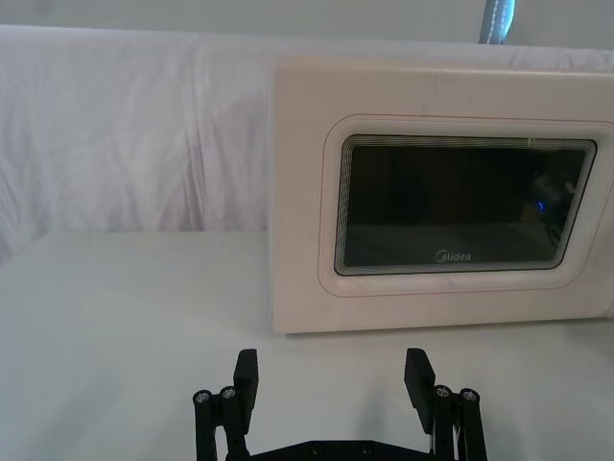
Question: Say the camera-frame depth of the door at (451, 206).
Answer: around 0.334 m

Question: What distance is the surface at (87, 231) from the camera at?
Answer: around 0.670 m

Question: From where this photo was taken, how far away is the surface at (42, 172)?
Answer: around 0.632 m

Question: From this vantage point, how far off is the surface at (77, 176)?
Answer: around 0.639 m

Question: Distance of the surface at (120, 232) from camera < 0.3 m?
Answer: no

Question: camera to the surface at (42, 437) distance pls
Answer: around 0.274 m

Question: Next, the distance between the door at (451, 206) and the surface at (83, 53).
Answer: around 0.588 m

